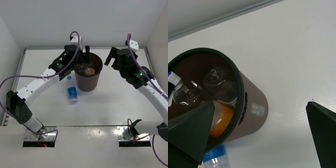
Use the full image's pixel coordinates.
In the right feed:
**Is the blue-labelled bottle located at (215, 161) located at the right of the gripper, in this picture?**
No.

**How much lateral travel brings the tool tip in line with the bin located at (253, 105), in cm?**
1.5 cm left.

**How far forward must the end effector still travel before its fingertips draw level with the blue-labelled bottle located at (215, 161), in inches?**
Approximately 1.9 in.

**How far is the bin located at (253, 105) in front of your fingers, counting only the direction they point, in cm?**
Approximately 10.0 cm.

